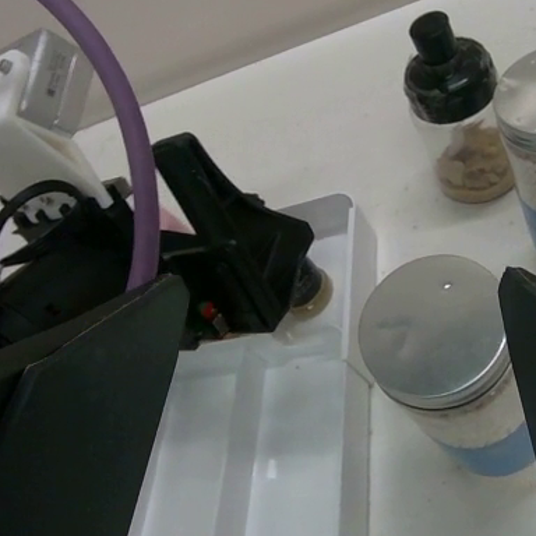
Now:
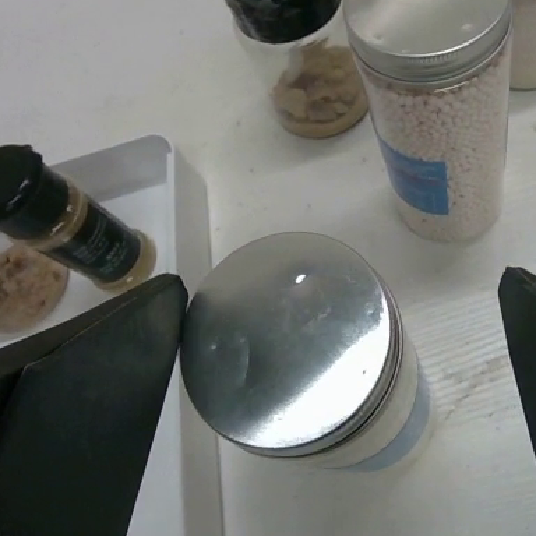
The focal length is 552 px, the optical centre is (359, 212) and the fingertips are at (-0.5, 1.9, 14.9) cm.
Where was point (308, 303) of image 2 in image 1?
[450, 303]
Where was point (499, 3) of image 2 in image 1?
out of view
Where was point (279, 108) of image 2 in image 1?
[441, 176]
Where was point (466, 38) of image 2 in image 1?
out of view
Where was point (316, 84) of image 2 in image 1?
[473, 158]
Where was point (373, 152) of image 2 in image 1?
[518, 215]
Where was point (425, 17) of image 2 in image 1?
out of view
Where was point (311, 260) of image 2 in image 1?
[456, 275]
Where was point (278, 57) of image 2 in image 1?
[443, 135]
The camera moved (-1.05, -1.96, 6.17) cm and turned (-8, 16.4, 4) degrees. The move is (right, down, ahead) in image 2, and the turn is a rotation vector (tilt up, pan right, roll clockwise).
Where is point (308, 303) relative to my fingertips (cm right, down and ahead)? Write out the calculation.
Match in image 1: (450, 303)
Lens distortion: small
Without the rotation = (450, 303) rotated by (8, -16.4, -4) degrees = (294, 223)
Disparity in y = 223 - 303 = -80 px
Pixels from centre = 223 - 212 = 11 px
Depth = (focal length * move down - pixels from centre * move ahead) / disparity = (552 * (-1.96) - 11 * 6.17) / (-80) = (-1081.92 - 67.87) / (-80) = -1149.79 / (-80) = 14.4 cm
Right of the camera = (x - centre x) * depth / focal length = (308 - 359) * 14.4 / 552 = -1.3 cm
Down from the camera = (y - centre y) * depth / focal length = (303 - 212) * 14.4 / 552 = 2.4 cm
From the fingertips = (right, down, depth) - fingertips = (-1.3, 2.4, 14.4) - (-0.5, 1.9, 14.9) = (-0.8, 0.5, -0.5) cm
Between the fingers? yes
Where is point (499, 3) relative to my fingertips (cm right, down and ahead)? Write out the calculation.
Match in image 1: out of view, so can't triangulate
Estimated depth ≈ 17.6 cm
Right of the camera = (x - centre x) * depth / focal length = (499 - 359) * 17.6 / 552 = 4.5 cm
Down from the camera = (y - centre y) * depth / focal length = (3 - 212) * 17.6 / 552 = -6.7 cm
From the fingertips = (right, down, depth) - fingertips = (4.5, -6.7, 17.6) - (-0.5, 1.9, 14.9) = (5.0, -8.6, 2.7) cm
Between the fingers? no
